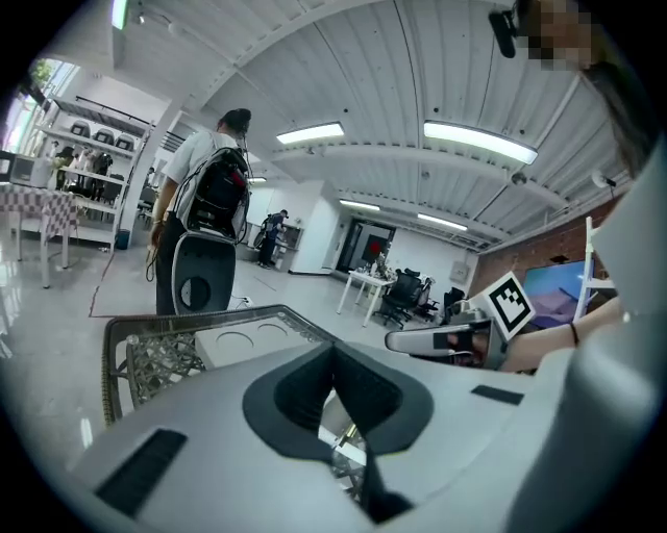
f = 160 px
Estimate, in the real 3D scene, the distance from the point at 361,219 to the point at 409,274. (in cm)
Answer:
I get 251.0 cm.
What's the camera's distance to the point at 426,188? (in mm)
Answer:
Roughly 2778 mm.
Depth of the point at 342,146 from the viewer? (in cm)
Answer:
Roughly 239.0 cm.
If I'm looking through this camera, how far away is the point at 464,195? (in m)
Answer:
I'd estimate 2.341 m.
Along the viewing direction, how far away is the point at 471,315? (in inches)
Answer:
The camera is 6.3 in from the point at 471,315.
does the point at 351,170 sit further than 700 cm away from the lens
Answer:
no
